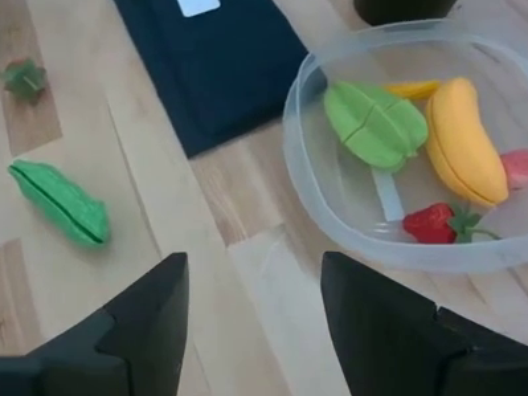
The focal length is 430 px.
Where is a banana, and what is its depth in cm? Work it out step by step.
Location: (466, 139)
Opposite edges: (439, 89), (481, 204)
Apparent span = √((481 − 439)² + (204 − 89)²) = 122 px
Real span ≈ 8.3 cm
Distance = focal length × real span / apparent span = 430 × 8.3 / 122 = 29.3 cm
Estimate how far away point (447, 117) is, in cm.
28.4
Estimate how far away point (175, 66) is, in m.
0.371
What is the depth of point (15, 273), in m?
0.312
